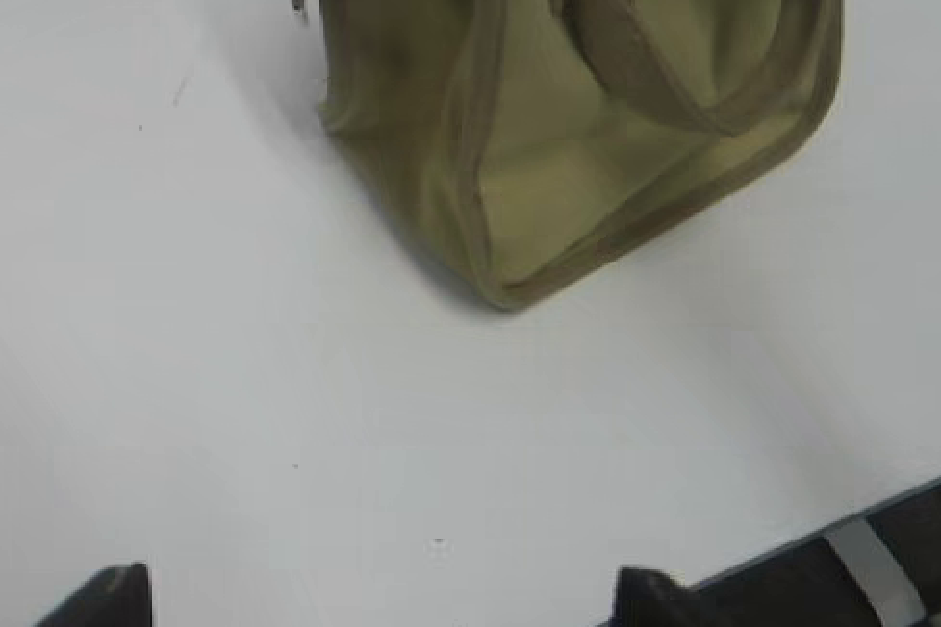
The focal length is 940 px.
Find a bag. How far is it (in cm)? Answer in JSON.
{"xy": [539, 108], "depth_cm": 34.1}
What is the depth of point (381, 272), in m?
0.42
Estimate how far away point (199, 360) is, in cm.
39.3
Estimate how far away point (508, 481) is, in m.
0.37
